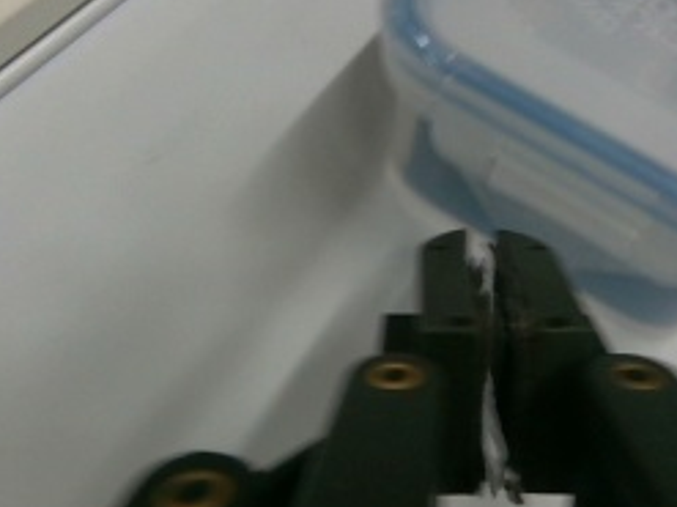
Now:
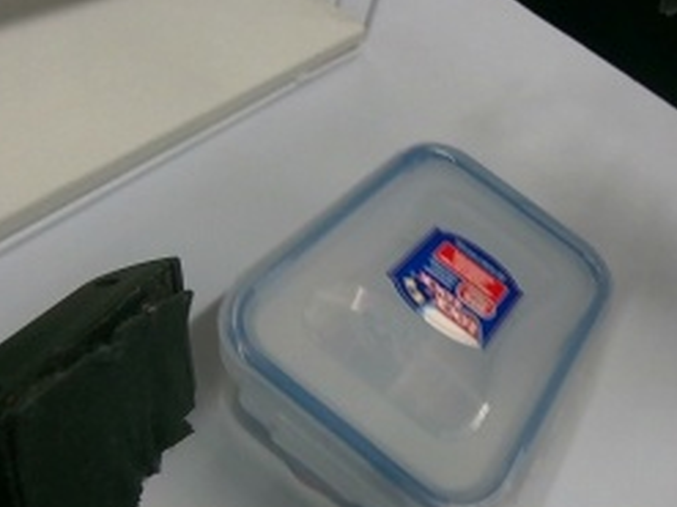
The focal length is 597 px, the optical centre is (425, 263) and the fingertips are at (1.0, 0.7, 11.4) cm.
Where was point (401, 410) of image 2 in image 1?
out of view
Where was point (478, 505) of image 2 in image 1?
out of view
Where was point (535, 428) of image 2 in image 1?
out of view
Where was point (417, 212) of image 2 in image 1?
out of view
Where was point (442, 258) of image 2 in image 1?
out of view
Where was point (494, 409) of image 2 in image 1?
out of view
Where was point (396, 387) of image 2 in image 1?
[664, 84]
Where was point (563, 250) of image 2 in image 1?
out of view
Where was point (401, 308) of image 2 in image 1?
out of view
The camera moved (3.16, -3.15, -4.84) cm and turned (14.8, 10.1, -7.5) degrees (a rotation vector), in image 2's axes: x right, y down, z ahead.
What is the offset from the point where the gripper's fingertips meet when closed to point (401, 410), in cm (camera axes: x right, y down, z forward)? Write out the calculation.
Match in image 1: out of view, so can't triangulate
Depth by eye ≈ 15.4 cm
Right of the camera = (x - centre x) × depth / focal length = (401 - 425) × 15.4 / 597 = -0.6 cm
Down from the camera = (y - centre y) × depth / focal length = (410 - 263) × 15.4 / 597 = 3.8 cm
Offset = (right, down, depth) - fingertips = (-0.6, 3.8, 15.4) - (1.0, 0.7, 11.4) = (-1.6, 3.1, 4.0) cm
Between the fingers? no
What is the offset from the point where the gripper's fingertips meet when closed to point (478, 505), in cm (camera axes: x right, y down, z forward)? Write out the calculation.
Match in image 1: out of view, so can't triangulate
Depth by eye ≈ 14.6 cm
Right of the camera = (x - centre x) × depth / focal length = (478 - 425) × 14.6 / 597 = 1.3 cm
Down from the camera = (y - centre y) × depth / focal length = (505 - 263) × 14.6 / 597 = 5.9 cm
Offset = (right, down, depth) - fingertips = (1.3, 5.9, 14.6) - (1.0, 0.7, 11.4) = (0.3, 5.2, 3.2) cm
Between the fingers? no
